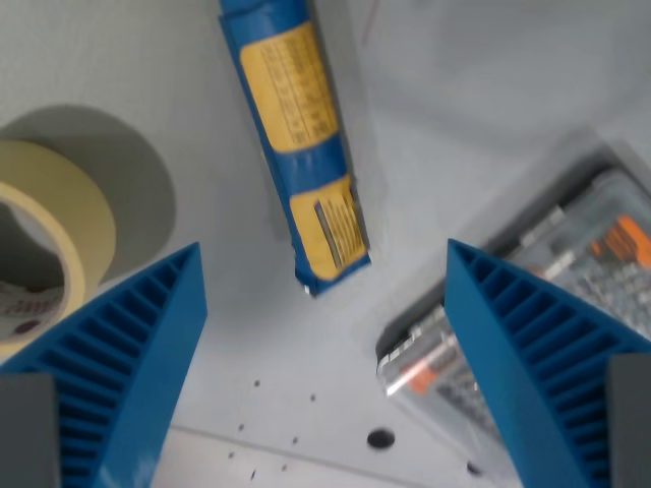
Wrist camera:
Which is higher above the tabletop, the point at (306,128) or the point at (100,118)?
It's the point at (306,128).
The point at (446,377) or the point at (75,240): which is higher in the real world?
It's the point at (75,240).
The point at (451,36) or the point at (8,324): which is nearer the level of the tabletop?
It's the point at (451,36).
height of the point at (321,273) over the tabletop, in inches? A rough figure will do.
It's 1 in up.
